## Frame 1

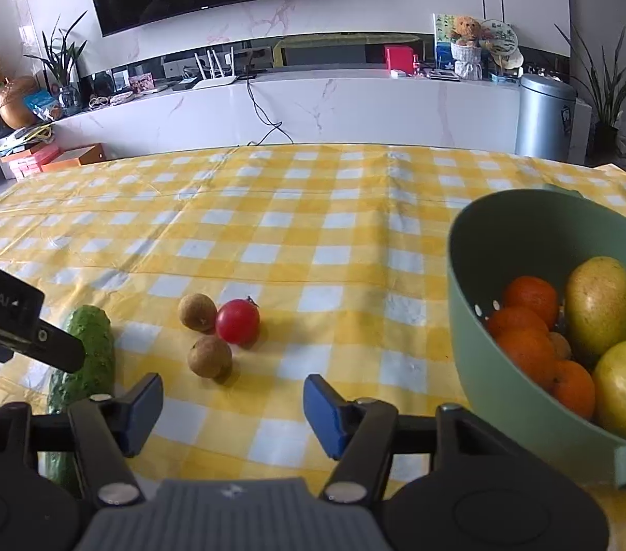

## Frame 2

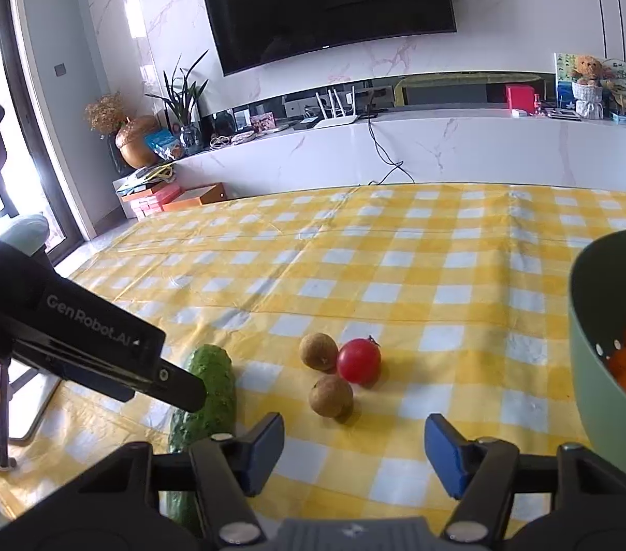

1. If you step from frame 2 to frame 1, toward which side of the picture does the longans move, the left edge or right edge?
Left edge
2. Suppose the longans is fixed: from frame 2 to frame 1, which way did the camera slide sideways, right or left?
Right
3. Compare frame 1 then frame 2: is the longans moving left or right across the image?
Right
